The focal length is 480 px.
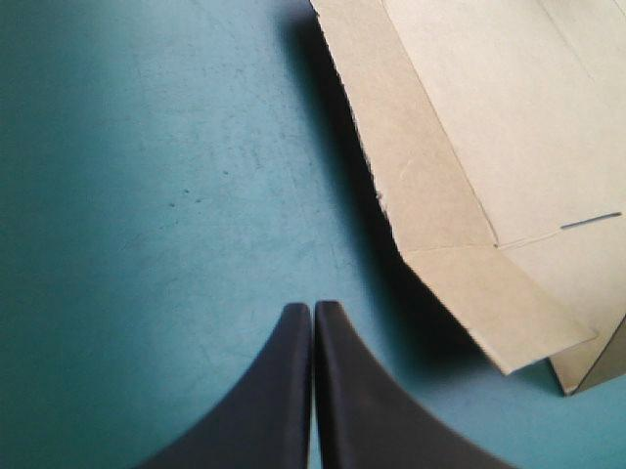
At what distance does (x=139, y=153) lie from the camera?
13.03 inches

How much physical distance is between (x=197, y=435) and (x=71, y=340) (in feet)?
0.779

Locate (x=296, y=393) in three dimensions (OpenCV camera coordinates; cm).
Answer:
(-0.2, 2.9, 7.8)

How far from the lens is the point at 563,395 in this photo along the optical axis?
31.1cm

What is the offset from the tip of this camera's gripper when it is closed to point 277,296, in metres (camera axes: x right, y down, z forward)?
(-0.022, 0.023, 0.183)

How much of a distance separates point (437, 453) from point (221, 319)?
242 millimetres

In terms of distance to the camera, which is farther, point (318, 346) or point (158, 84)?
point (158, 84)

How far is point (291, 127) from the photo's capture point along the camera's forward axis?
367mm

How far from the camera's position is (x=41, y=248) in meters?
0.289

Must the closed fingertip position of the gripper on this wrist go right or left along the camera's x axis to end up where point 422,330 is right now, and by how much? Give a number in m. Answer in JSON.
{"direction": "right", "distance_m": 0.071}

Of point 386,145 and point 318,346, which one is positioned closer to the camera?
point 318,346

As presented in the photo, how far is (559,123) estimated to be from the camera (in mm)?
418

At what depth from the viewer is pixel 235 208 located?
0.325 m

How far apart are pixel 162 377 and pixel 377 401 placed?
22.4cm

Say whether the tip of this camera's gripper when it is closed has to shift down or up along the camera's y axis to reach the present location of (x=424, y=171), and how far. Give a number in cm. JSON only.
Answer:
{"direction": "up", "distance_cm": 5.9}

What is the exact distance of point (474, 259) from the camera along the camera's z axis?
0.322 m

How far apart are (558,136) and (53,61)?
0.402 metres

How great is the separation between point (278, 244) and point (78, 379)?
0.446 feet

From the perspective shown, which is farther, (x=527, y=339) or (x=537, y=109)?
(x=537, y=109)

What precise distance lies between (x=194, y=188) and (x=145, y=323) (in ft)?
0.310

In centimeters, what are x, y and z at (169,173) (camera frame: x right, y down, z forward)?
(-9.4, -2.5, 32.8)

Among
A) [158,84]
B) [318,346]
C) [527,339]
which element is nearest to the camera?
[318,346]

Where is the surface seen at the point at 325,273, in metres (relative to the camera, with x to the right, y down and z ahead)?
(0.010, 0.041, 0.316)

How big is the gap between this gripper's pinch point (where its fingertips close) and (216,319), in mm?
182

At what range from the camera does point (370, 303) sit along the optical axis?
0.313 meters

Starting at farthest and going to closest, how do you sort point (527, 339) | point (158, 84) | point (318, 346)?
point (158, 84) > point (527, 339) > point (318, 346)

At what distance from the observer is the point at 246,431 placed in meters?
0.067
